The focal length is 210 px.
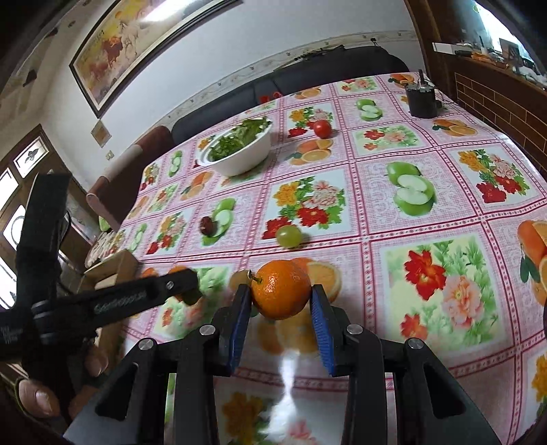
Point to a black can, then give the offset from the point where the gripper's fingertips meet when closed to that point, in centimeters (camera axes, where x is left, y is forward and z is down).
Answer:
[421, 99], offset (-24.1, 11.0, -26.8)

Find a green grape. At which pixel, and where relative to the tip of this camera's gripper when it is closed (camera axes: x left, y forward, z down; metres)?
(289, 236), offset (-0.009, 0.068, -0.036)

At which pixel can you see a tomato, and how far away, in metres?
[322, 129], 0.317 metres

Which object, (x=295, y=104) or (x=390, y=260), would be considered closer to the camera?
(x=390, y=260)

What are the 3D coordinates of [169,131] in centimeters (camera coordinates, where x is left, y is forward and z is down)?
(104.1, 162.9, -98.5)

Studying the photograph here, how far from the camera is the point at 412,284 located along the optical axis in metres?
0.133

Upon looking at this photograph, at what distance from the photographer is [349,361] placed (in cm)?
6.2

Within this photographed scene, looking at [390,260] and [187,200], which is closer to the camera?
[390,260]

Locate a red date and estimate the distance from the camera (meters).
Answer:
(206, 225), 0.272 meters

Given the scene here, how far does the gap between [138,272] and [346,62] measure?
1496mm

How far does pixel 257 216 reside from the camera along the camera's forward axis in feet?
0.854

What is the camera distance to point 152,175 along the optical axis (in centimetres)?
54.4

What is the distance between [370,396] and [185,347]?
0.208 feet

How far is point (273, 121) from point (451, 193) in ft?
1.242

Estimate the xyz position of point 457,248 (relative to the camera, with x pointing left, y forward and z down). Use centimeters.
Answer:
(-14.8, 12.8, 1.0)

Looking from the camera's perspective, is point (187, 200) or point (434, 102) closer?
point (434, 102)

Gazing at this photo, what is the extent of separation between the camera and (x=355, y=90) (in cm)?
36.6

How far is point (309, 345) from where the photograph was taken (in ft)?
0.455

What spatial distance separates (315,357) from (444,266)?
0.122m

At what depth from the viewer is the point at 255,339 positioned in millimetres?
158

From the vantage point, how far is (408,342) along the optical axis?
0.064m
